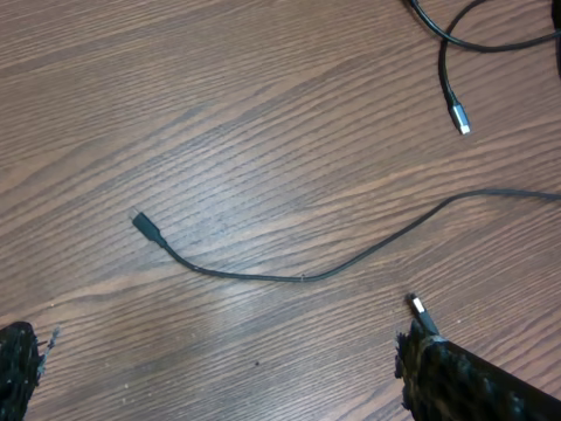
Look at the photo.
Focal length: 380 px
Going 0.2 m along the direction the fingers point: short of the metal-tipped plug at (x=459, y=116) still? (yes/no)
Yes.
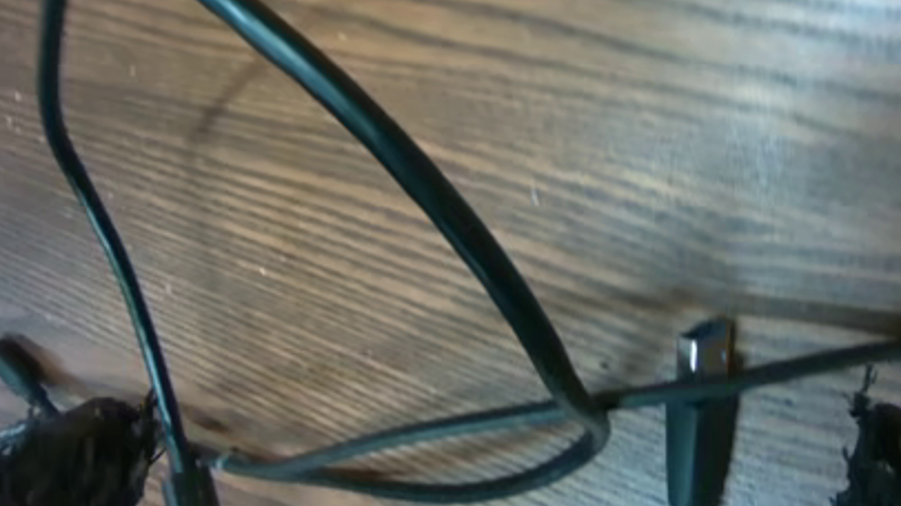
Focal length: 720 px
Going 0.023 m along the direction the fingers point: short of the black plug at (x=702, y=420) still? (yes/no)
Yes.
